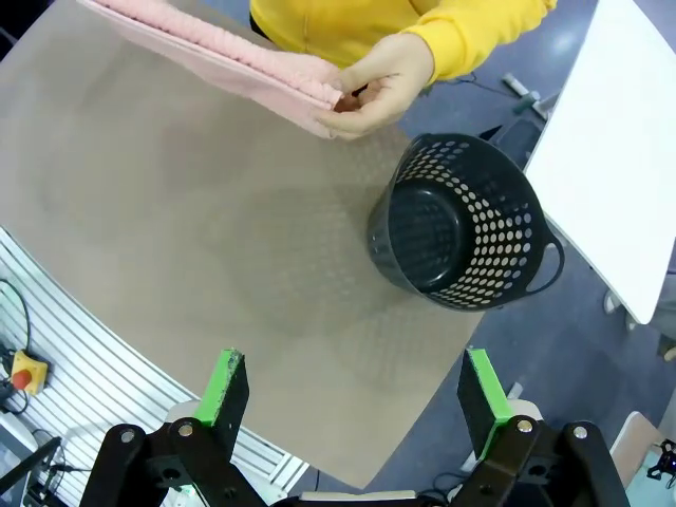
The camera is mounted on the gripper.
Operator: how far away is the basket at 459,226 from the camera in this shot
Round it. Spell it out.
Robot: Sixty-nine centimetres
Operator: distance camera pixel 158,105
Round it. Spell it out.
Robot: Sixty-one centimetres
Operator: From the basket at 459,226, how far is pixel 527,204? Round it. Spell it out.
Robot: Seventeen centimetres
